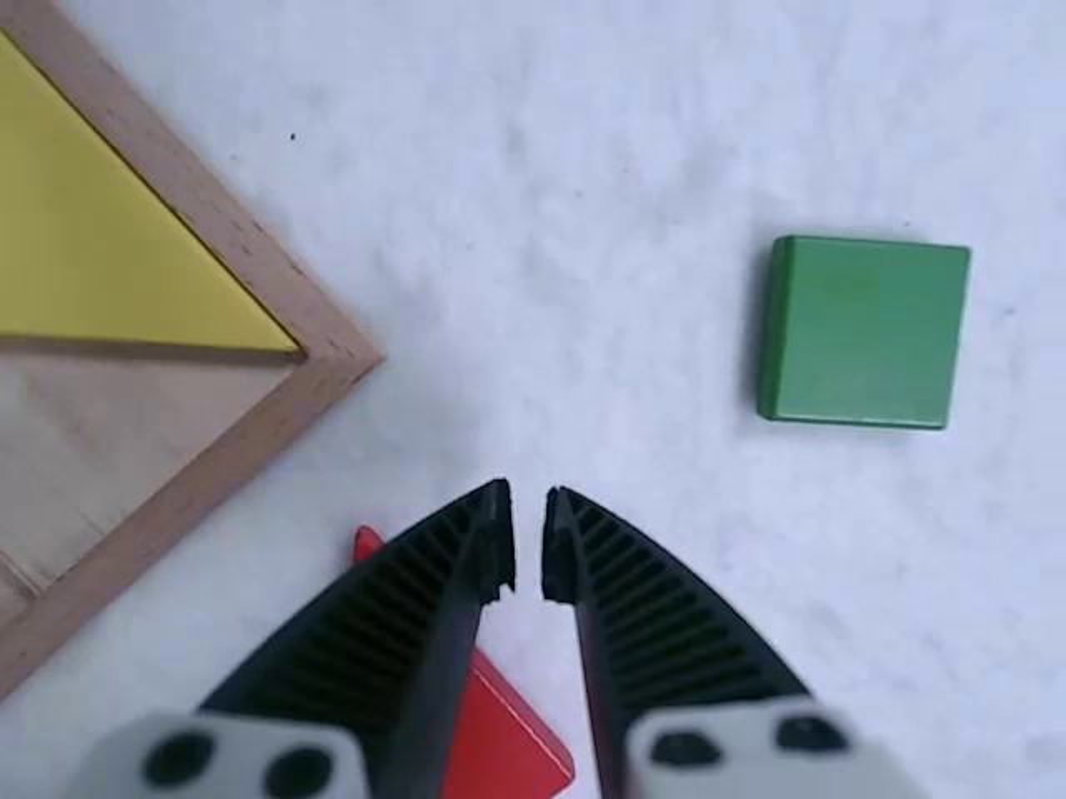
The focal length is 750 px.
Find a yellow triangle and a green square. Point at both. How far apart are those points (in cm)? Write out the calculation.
Yellow triangle: at (102, 265), depth ≈ 13.3 cm
Green square: at (863, 315), depth ≈ 14.0 cm
Offset in the image plane ≈ 13.7 cm
Depth offset = 14.0 - 13.3 = 0.7 cm
Distance = √(offset in the image plane² + depth offset²) = √(13.7² + 0.7²) = 13.7 cm
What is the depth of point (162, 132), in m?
0.131
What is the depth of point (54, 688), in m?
0.154
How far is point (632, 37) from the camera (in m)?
0.140
